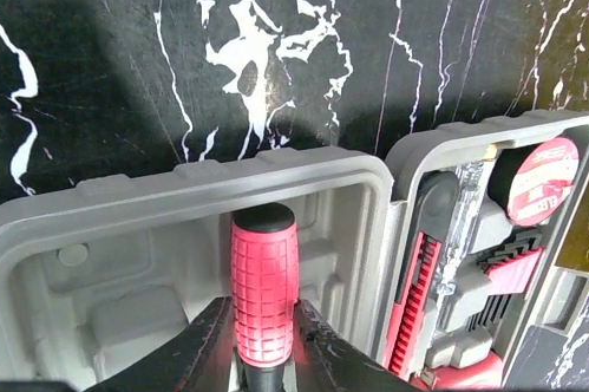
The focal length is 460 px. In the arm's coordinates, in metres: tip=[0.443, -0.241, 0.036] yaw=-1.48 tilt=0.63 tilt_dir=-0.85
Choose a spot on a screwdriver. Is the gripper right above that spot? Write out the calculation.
Screwdriver: pixel (263, 230)
Spot straight below the gripper: (261, 307)
Gap right in the image: about -0.001 m
Gap up in the image: about 0.029 m
Image right, in the arm's axes = (cos(yaw), sin(yaw)) = (cos(-1.48), sin(-1.48)) = (0.091, -0.996)
Image up, in the arm's axes = (-sin(yaw), cos(yaw)) = (0.996, 0.091)
Move = gap right * image right + gap up * image up = -0.001 * (0.091, -0.996) + 0.029 * (0.996, 0.091) = (0.029, 0.004) m
Goal = tip + move = (0.443, -0.241) + (0.029, 0.004) = (0.472, -0.237) m
Distance to move = sqrt(0.029^2 + 0.004^2) = 0.029 m
Lined up (within 0.02 m)? 0.029 >= 0.02, so no
